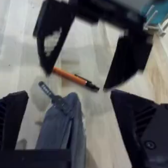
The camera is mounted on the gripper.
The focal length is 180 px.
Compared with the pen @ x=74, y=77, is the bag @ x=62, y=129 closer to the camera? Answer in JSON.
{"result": true}
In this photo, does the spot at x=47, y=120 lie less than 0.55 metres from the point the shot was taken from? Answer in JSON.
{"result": true}
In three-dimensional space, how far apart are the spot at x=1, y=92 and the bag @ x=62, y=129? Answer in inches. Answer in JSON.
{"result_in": 6.5}
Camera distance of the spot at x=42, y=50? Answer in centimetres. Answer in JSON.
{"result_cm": 24.6}
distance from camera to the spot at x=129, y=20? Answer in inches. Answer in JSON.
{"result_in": 9.7}
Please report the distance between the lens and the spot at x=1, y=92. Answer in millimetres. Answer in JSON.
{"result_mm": 346}
